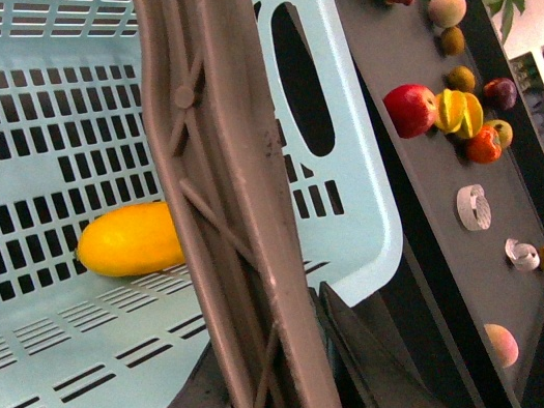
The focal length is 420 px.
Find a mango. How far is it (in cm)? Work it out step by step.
Pixel: (130, 238)
Edges: (117, 209), (136, 276)
Apparent size = sqrt((136 - 117)^2 + (276 - 209)^2) = 70 px
Real size ≈ 5.1 cm
Depth = focal length * real size / apparent size = 420 * 5.1 / 70 = 30.6 cm
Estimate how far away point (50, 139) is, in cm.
33.1
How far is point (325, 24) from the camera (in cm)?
25.0
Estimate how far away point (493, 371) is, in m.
0.715
